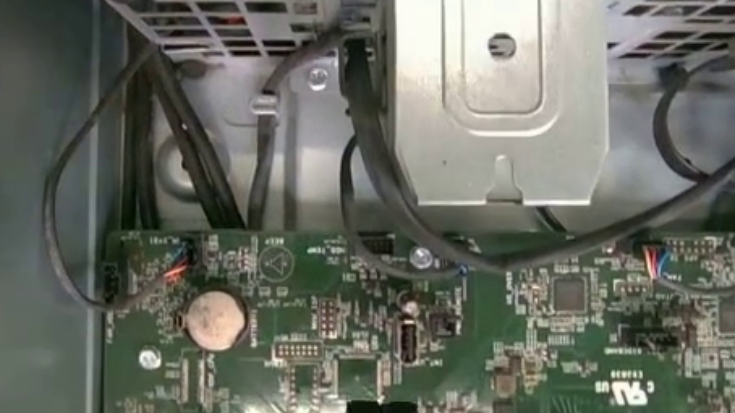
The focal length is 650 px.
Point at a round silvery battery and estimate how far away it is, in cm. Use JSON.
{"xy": [212, 319], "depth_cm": 21.7}
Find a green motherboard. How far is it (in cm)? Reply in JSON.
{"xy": [549, 323], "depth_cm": 22.3}
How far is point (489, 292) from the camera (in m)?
0.22
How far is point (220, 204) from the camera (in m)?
0.24
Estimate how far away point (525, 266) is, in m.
0.21
